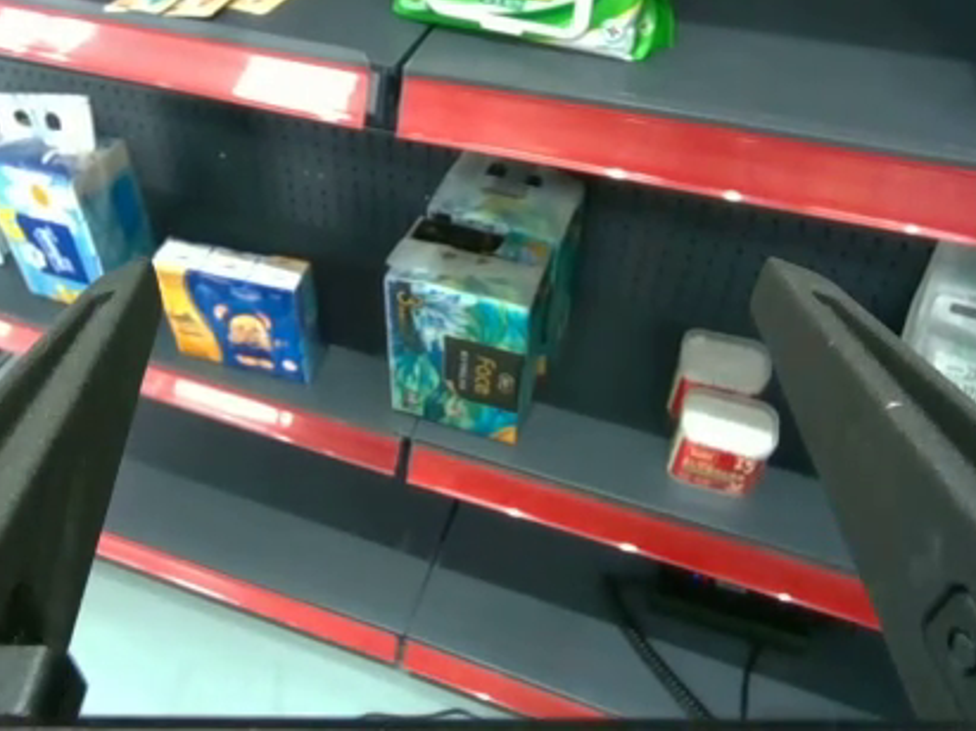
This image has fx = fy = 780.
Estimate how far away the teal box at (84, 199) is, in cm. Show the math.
Actual size ~ 15.2 cm
Edges: (6, 236), (131, 178)
Size in the image = sqrt((131 - 6)**2 + (236 - 178)**2) = 138 px
Distance from the camera = focal length * actual size / size in the image = 780 * 15.2 / 138 = 85.9 cm
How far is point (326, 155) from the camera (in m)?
0.931
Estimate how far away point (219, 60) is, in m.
0.544
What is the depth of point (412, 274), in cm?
67.1
